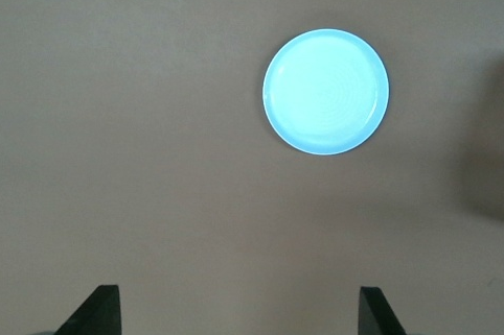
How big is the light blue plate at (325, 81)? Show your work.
Physical span ≈ 18.6 cm
Edges: (262, 91), (388, 91)
Span in the image = 388 - 262 = 126 px
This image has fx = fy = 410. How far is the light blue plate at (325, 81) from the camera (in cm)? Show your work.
Depth = focal length · physical span / span in the image = 410 · 18.6 / 126 = 60.5 cm
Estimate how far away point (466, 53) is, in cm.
59.7
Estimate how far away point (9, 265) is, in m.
0.704
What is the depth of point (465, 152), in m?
0.622
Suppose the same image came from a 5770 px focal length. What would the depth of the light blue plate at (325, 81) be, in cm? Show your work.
Depth = focal length · physical span / span in the image = 5770 · 18.6 / 126 = 851.8 cm
